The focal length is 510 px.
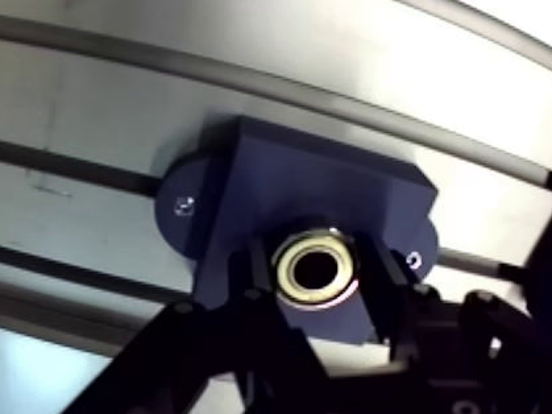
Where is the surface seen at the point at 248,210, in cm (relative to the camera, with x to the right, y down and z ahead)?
(-0.9, 0.1, 17.4)

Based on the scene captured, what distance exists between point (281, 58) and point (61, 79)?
81 millimetres

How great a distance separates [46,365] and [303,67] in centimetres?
17.6

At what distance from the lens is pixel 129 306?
8.58 inches

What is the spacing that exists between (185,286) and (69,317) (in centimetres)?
5.8

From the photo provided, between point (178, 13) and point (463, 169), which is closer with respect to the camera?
point (178, 13)

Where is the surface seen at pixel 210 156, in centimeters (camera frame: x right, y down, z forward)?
(-2.4, -1.8, 18.2)

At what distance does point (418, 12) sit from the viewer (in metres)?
0.172

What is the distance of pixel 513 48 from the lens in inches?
7.39

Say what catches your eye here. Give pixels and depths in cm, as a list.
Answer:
- slotted aluminium table [66,99]: 17.4 cm
- bearing [316,268]: 18.0 cm
- dark blue housing [330,193]: 17.4 cm

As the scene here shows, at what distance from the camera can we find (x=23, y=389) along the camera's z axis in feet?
0.720

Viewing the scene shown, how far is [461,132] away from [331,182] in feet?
0.212

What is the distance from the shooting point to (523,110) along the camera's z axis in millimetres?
193

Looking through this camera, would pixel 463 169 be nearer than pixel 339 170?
No

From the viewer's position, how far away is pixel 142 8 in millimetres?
163

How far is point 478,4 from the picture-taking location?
0.564 ft

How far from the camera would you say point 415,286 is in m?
0.141

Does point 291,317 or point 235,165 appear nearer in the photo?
point 235,165
